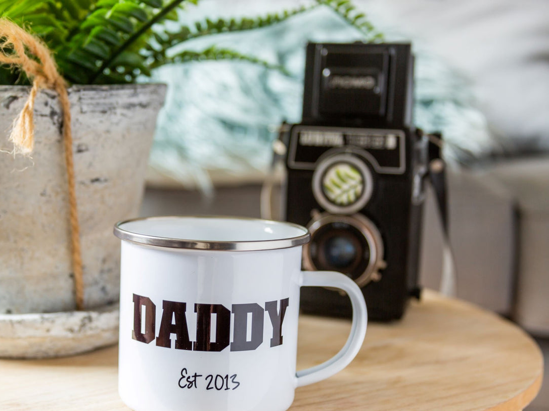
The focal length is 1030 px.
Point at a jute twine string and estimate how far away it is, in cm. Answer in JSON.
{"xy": [21, 133], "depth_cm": 49.5}
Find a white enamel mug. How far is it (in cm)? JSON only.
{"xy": [217, 319], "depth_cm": 45.8}
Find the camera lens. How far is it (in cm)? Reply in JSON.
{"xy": [345, 247], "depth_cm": 63.5}
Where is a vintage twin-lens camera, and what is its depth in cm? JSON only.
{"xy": [359, 174], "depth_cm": 62.5}
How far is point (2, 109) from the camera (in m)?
0.518
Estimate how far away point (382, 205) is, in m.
0.628
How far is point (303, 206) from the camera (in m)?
0.649
